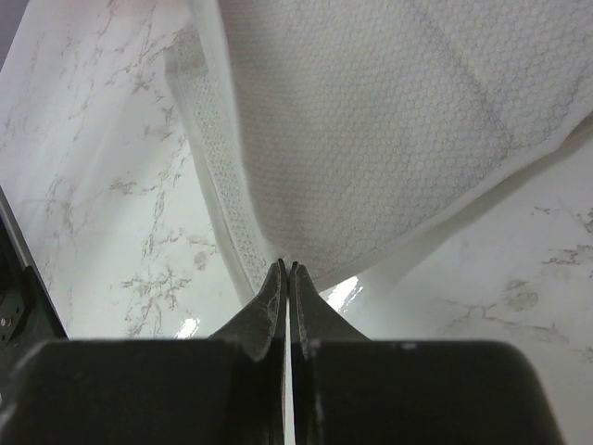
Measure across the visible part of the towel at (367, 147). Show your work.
Real size ≈ 22.2 cm
Edge pixels: (192, 147), (558, 147)
Apparent size = 558 − 192 = 366 px
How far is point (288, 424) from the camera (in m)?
0.078
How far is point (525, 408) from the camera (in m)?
0.030
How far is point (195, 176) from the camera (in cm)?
27.2
